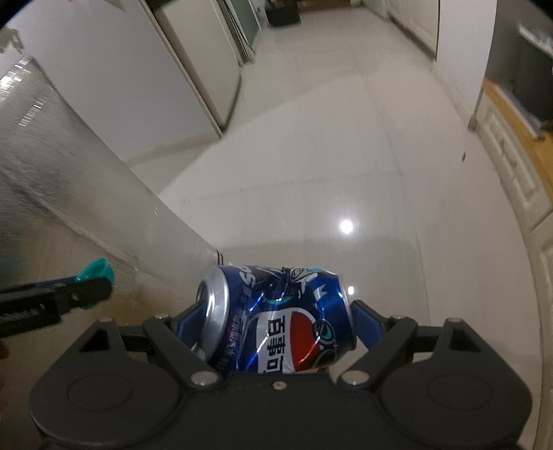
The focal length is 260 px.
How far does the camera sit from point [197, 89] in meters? 0.826 m
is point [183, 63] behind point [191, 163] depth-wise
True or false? false
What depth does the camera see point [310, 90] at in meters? 1.046 m
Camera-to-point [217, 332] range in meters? 0.106 m
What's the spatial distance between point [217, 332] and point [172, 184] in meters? 1.035 m
